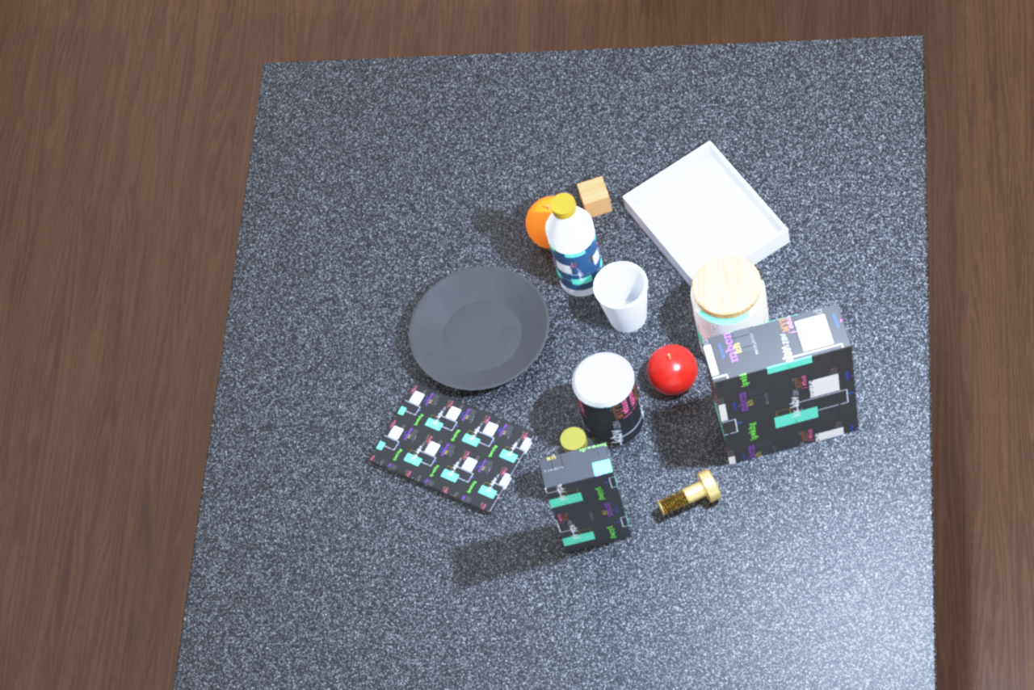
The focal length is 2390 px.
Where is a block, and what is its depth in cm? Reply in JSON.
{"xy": [594, 196], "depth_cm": 303.3}
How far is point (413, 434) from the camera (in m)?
2.935
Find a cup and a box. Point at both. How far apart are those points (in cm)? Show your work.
Cup: at (623, 295), depth ≈ 297.6 cm
Box: at (585, 497), depth ≈ 272.0 cm
Offset across the image ≈ 24.1 cm
Depth offset = 297.6 - 272.0 = 25.6 cm
Straight-line distance = √(offset across the image² + depth offset²) = √(24.1² + 25.6²) = 35.2 cm
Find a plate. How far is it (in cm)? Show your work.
Position in the image: (479, 328)
Edge pixels: (409, 328), (548, 328)
Size in the image = 548 - 409 = 139 px
Real size ≈ 17.6 cm
Depth = focal length × real size / size in the image = 2390 × 17.6 / 139 = 302.6 cm
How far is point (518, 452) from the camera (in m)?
2.899
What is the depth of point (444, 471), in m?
2.902
